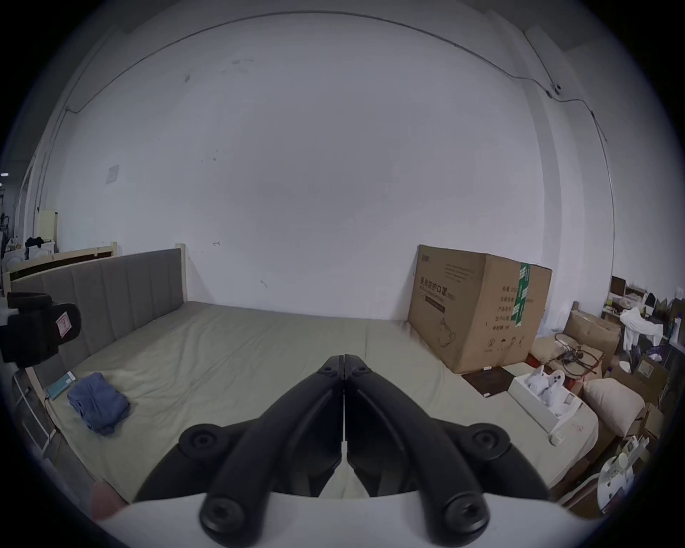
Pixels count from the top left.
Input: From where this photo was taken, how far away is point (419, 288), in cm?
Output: 114.4 centimeters
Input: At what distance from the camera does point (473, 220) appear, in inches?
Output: 46.6 inches
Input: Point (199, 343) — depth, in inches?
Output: 26.7 inches
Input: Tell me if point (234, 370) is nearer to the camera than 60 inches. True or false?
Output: True
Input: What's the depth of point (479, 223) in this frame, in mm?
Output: 1188 millimeters
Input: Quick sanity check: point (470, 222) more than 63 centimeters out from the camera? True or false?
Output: True
